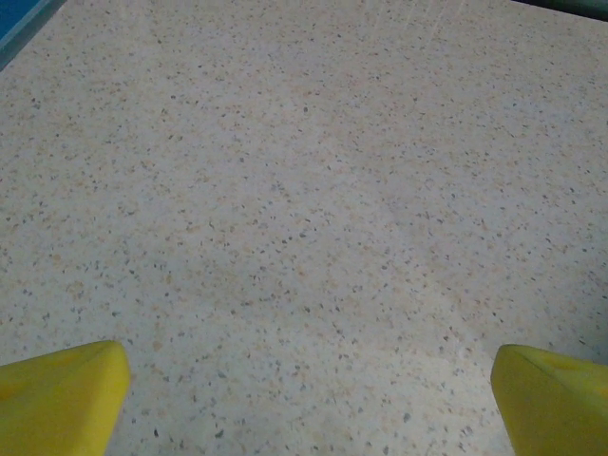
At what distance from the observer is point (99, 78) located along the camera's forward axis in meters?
0.28

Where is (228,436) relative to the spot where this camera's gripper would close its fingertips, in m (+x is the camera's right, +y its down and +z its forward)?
(-0.037, 0.064, 0.079)

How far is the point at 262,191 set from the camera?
24.3cm

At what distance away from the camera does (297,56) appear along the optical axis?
0.32 m

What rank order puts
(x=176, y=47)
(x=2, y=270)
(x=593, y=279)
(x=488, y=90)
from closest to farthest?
(x=2, y=270) < (x=593, y=279) < (x=176, y=47) < (x=488, y=90)

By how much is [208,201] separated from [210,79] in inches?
4.57

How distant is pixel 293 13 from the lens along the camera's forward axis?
349mm

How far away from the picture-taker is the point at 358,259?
227 millimetres

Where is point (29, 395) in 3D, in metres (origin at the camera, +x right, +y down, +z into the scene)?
(-0.049, 0.030, 0.065)

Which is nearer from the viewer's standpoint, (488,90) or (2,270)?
(2,270)

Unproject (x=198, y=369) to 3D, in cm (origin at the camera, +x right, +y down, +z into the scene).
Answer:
(-5.3, 7.1, 18.5)

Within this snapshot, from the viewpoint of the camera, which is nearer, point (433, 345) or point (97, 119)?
point (433, 345)

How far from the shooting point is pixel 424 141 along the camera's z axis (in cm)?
28.5

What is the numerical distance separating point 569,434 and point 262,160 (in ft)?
0.73

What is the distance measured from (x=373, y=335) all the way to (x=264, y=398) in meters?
0.07

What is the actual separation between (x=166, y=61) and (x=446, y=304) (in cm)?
27.6

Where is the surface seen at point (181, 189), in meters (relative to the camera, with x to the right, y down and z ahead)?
(-0.078, -0.024, 0.237)

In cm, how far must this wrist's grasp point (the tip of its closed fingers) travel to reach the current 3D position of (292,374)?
10.5

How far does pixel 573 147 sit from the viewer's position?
11.91 inches

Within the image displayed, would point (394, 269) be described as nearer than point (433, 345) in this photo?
No

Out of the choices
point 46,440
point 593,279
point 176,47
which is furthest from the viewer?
point 176,47

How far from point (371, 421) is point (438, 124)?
0.735 feet

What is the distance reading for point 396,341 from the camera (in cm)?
20.4

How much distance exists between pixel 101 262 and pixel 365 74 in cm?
25.0

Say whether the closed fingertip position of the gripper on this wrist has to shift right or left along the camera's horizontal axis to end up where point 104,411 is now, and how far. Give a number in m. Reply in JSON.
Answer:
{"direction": "left", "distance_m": 0.047}

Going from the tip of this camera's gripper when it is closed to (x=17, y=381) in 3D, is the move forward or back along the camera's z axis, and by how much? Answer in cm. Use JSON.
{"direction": "back", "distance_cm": 2.3}

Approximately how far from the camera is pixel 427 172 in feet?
0.88
